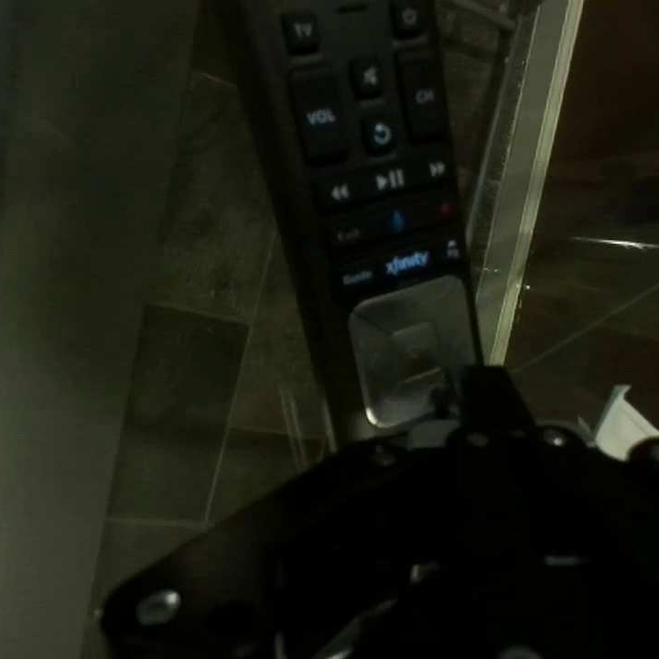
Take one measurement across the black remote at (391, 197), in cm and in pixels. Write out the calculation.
Actual span ≈ 4.5 cm
Edge pixels: (278, 222), (456, 183)
Span in pixels = sqrt((456 - 278)^2 + (222 - 183)^2) = 182 px
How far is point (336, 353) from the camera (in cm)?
16.6
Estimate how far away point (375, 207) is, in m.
0.159
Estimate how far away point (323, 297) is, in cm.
16.1
